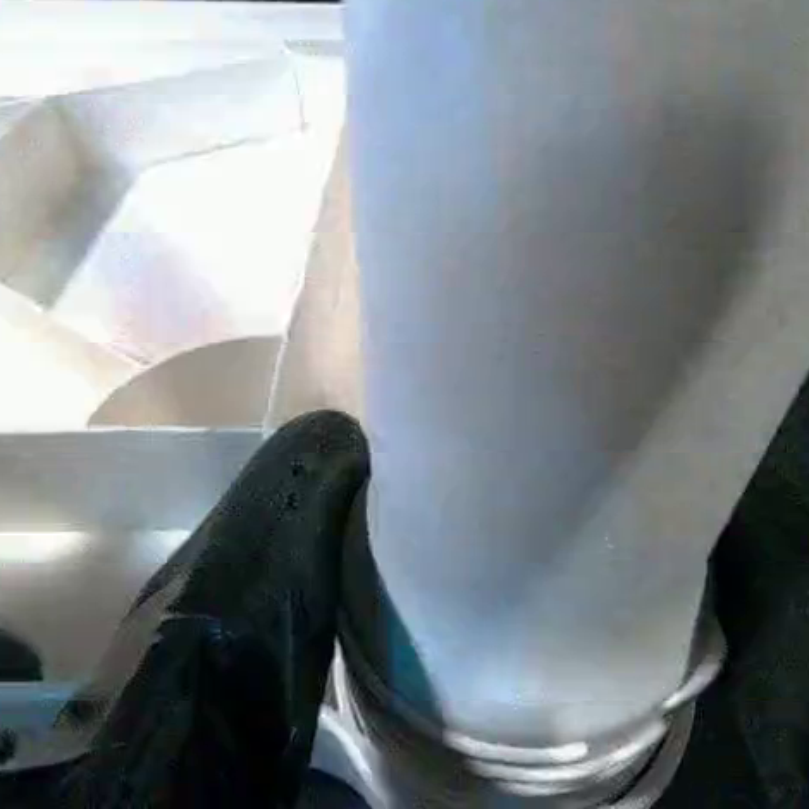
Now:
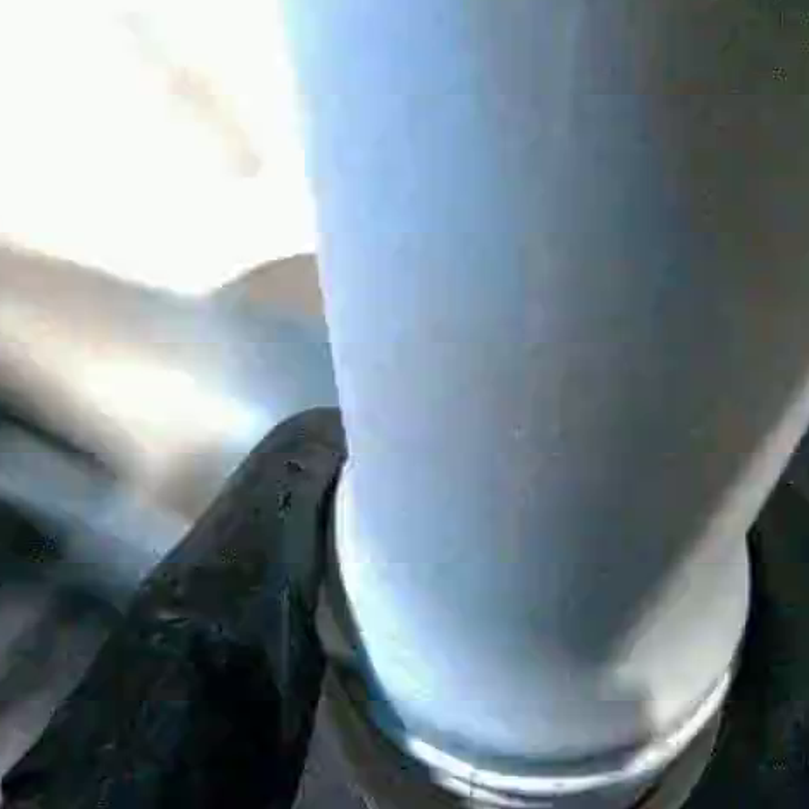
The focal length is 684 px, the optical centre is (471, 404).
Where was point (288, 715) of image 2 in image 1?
on the gripper
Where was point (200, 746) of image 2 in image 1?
on the gripper
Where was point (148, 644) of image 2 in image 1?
on the gripper
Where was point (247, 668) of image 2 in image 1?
on the gripper
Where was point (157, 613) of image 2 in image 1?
on the gripper
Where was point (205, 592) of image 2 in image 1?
on the gripper
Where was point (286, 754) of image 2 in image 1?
on the gripper
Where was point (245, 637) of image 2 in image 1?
on the gripper
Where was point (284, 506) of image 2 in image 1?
on the gripper
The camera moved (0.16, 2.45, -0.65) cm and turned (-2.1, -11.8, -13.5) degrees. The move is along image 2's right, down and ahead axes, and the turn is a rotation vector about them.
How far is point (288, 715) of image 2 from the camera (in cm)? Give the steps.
Match in image 1: it moves with the camera, so can't triangulate
Depth ≈ 6.9 cm
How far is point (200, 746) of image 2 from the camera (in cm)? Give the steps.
Match in image 1: it moves with the camera, so can't triangulate
Depth ≈ 6.1 cm
